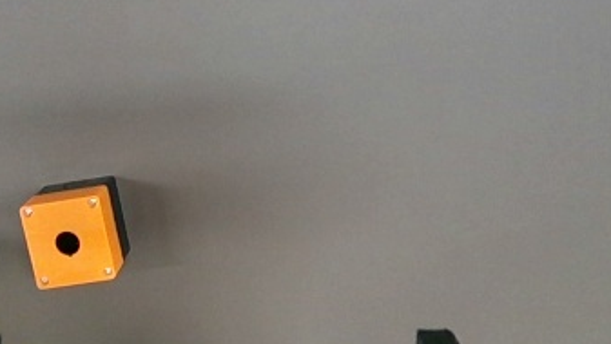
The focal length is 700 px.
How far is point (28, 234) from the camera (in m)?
0.61
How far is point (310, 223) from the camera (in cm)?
66.7
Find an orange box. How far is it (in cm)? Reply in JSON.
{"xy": [73, 221], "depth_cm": 61.0}
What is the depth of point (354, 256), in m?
0.67
